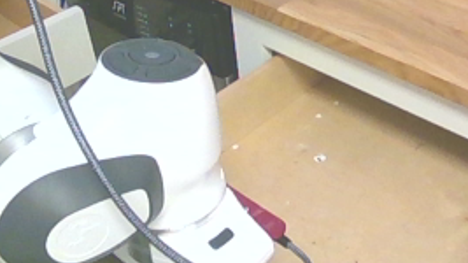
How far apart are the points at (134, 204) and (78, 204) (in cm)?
4.1
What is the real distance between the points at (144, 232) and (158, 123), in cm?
10.5
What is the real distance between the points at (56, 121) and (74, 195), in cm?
5.4
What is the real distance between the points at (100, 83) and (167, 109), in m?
0.047
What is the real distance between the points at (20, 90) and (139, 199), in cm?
12.7
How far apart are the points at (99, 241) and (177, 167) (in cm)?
7.2
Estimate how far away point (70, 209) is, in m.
0.424
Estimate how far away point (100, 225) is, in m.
0.445
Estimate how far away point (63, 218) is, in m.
0.425
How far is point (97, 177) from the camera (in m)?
0.436
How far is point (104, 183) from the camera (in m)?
0.437
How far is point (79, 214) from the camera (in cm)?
43.1
